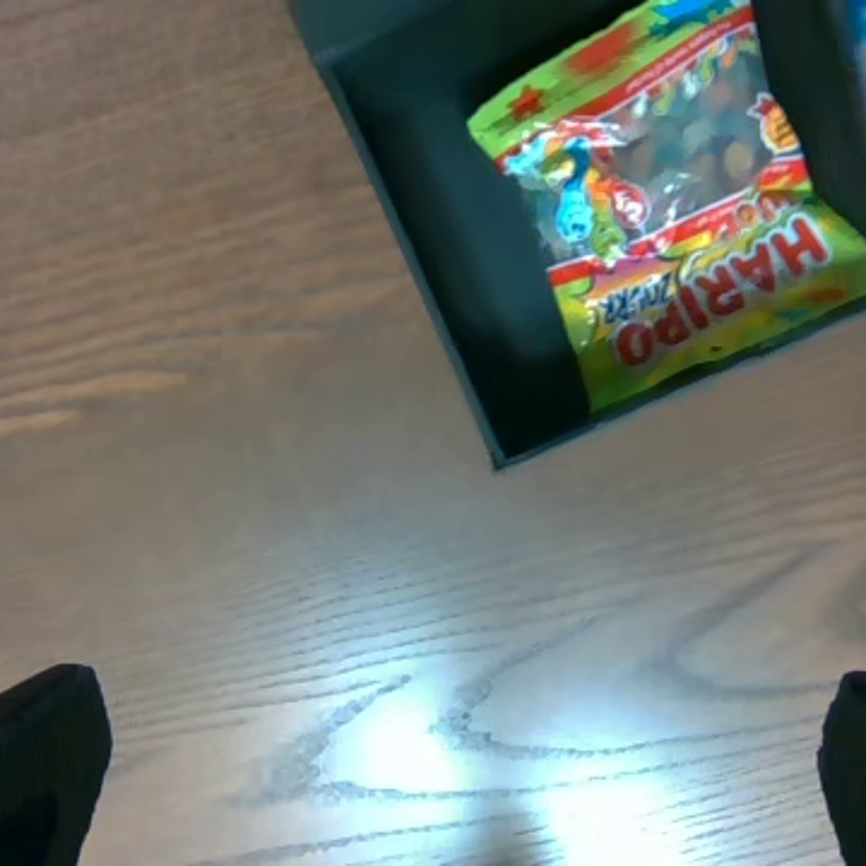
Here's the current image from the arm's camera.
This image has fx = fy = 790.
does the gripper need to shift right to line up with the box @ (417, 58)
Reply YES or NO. NO
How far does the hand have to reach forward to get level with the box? 304 mm
